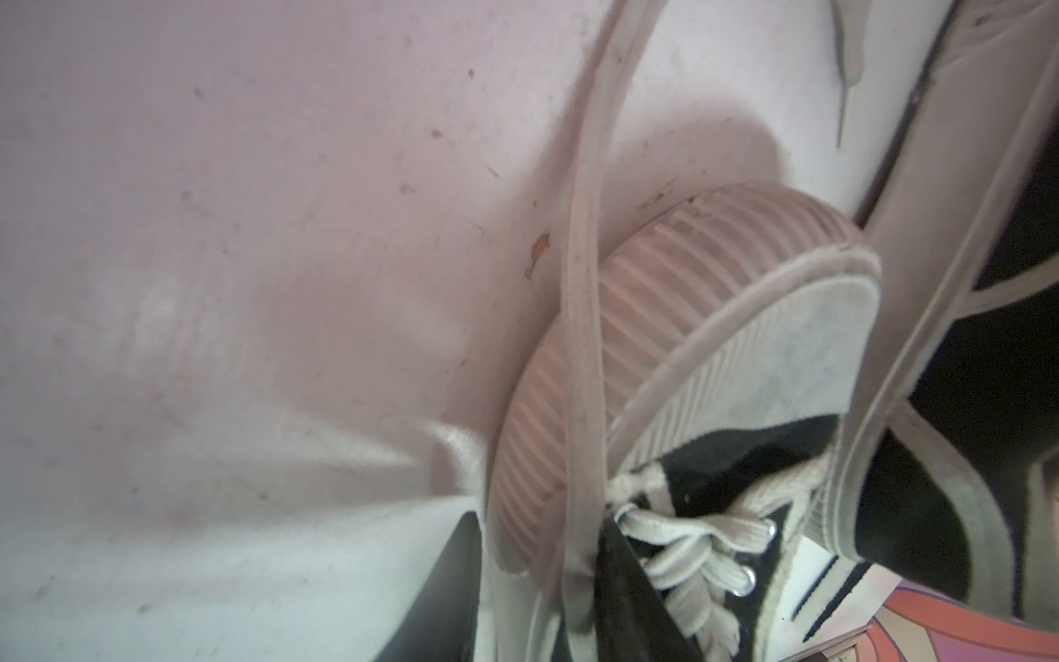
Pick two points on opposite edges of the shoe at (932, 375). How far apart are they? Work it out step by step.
Real size: about 15.6 cm
Edge pixels: (932, 61), (932, 587)
Size in pixels = 587 - 61 = 526 px
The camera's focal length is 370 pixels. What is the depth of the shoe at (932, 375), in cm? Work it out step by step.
Depth = focal length * real size / size in pixels = 370 * 15.6 / 526 = 11.0 cm
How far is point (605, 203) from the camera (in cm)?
8.6
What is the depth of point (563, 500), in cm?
7.8
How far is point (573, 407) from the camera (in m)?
0.073
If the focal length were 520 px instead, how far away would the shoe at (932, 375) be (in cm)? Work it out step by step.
Depth = focal length * real size / size in pixels = 520 * 15.6 / 526 = 15.4 cm
